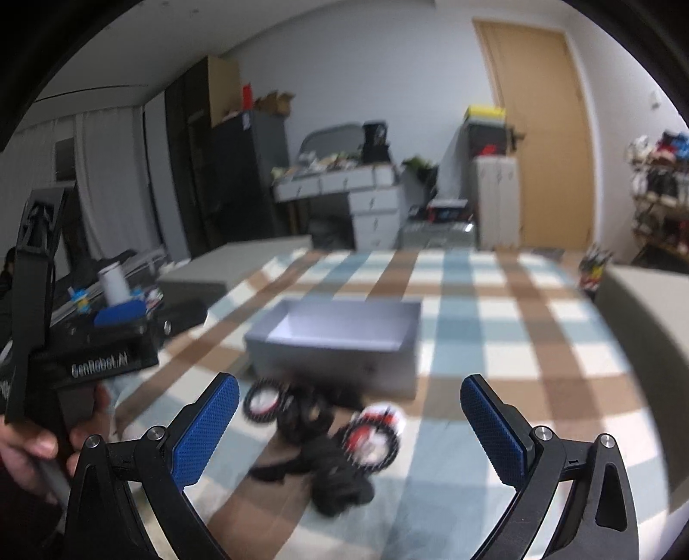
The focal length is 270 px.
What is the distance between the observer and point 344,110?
1885 mm

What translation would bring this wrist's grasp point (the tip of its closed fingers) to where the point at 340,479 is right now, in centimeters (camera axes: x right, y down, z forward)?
(-0.8, 8.4, 1.9)

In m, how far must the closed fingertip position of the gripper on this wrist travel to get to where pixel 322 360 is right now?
0.117

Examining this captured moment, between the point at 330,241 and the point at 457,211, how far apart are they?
42.29 inches

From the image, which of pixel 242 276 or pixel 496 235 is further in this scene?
pixel 496 235

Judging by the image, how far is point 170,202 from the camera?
92.58 inches

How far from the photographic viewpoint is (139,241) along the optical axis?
7.972 ft

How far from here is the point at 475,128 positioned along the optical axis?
4.399ft

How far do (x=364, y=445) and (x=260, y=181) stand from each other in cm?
212.8

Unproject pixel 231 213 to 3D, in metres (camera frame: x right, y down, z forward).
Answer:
(-1.079, -0.766, 2.126)

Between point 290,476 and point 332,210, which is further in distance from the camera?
point 332,210

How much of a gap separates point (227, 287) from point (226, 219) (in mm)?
1987

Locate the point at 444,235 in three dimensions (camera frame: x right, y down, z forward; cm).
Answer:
(53.6, -36.1, 143.1)

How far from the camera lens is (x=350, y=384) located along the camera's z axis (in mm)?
242

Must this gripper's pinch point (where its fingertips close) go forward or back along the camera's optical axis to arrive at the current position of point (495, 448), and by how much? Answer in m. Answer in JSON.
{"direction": "back", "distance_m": 0.059}

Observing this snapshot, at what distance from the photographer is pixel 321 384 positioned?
255 mm

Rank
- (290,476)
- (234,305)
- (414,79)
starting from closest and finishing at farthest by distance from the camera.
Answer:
1. (290,476)
2. (234,305)
3. (414,79)

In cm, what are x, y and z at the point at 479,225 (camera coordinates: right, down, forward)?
(83.0, -47.2, 153.9)

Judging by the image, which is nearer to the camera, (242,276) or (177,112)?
(242,276)

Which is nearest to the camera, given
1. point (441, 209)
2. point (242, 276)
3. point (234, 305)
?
point (234, 305)

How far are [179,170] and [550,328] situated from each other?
10.408 feet

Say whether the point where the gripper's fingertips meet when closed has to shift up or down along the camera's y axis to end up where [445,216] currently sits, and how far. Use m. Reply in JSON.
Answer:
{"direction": "up", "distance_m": 0.514}

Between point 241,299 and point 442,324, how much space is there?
405 mm

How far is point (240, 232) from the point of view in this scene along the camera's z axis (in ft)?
7.137

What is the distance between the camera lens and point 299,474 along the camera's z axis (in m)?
0.176

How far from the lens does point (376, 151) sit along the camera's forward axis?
1.624 m

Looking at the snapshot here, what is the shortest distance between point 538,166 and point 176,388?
247.7 centimetres
